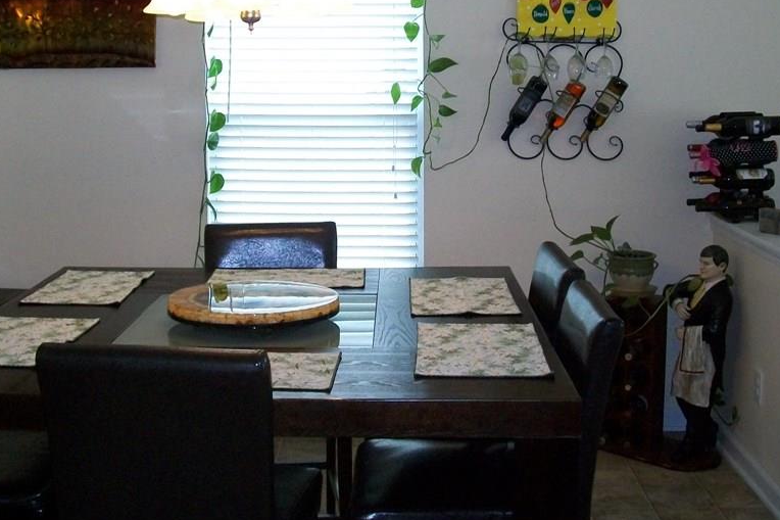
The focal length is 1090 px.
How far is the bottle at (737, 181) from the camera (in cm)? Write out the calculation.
Opposite edges: (690, 179), (775, 179)
Physical size ~ 32.5 cm
Size in the image = 775 - 690 = 85 px
Distance = focal length * physical size / size in the image = 1090 * 32.5 / 85 = 416.8 cm
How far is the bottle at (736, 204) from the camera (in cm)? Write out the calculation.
Opposite edges: (686, 202), (774, 206)
Physical size ~ 33.8 cm
Size in the image = sqrt((774 - 686)**2 + (206 - 202)**2) = 88 px
Distance = focal length * physical size / size in the image = 1090 * 33.8 / 88 = 418.7 cm
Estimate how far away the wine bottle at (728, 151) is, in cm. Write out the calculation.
Opposite edges: (688, 153), (778, 153)
Physical size ~ 34.2 cm
Size in the image = 778 - 688 = 90 px
Distance = focal length * physical size / size in the image = 1090 * 34.2 / 90 = 414.2 cm
